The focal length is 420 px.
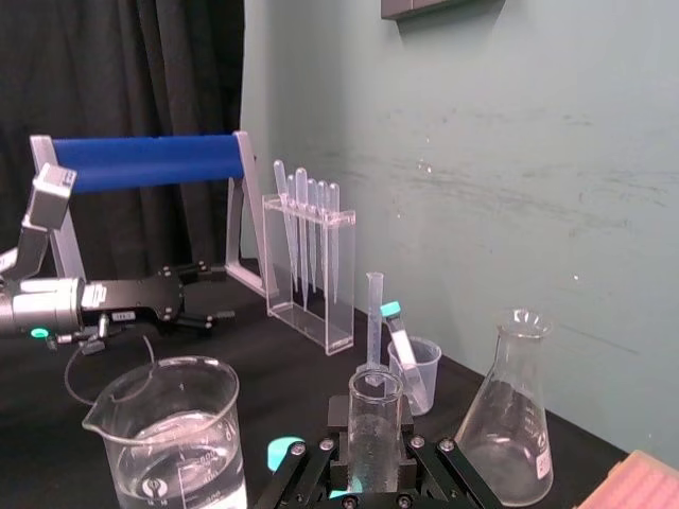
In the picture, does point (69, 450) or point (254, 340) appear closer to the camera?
point (69, 450)

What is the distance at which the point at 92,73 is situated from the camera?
101.2 centimetres

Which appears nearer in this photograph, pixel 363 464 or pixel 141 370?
pixel 363 464

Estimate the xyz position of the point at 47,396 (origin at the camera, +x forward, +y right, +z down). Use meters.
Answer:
(0.473, -0.339, 0.154)

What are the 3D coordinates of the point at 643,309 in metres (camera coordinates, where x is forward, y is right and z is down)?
(0.591, 0.428, 0.069)

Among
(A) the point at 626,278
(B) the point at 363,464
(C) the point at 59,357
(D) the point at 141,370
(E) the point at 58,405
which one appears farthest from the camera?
(A) the point at 626,278

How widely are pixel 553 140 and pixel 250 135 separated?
1068 millimetres

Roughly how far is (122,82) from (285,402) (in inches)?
36.61

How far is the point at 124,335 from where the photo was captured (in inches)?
23.78

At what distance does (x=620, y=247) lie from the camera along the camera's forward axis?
0.599 meters

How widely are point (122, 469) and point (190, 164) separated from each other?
480 mm

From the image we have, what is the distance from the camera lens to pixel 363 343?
58.7 cm

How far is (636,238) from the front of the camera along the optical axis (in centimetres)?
58.0

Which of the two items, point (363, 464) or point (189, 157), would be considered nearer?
point (363, 464)

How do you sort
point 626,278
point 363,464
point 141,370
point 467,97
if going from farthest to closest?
point 467,97, point 626,278, point 141,370, point 363,464

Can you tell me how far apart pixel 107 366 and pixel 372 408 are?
0.505 meters

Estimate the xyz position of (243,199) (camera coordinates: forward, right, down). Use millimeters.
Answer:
(762, -182, -112)

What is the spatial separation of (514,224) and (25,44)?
1.153 metres

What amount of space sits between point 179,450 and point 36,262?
237 millimetres

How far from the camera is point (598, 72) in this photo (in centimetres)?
57.5

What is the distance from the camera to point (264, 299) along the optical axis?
72.1cm

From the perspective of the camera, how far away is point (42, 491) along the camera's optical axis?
35.3 centimetres

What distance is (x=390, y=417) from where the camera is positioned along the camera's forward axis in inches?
5.63
